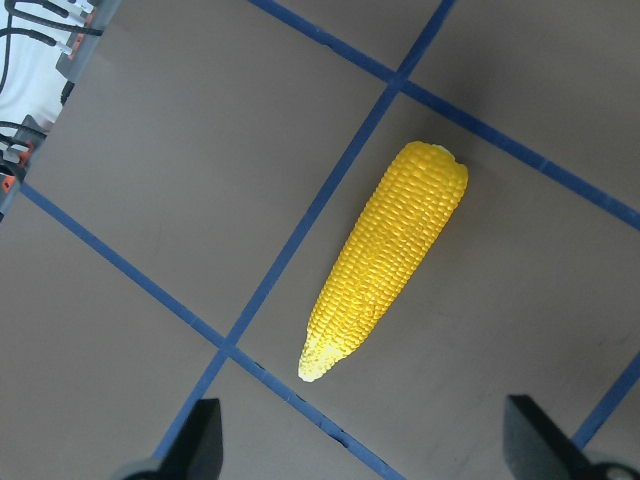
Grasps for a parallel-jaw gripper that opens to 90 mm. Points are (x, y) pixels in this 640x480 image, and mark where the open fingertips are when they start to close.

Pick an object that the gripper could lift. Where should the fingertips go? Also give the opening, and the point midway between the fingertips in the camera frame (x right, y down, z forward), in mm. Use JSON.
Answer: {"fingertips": [[332, 242], [417, 295]], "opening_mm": 70, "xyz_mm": [35, 20, 323]}

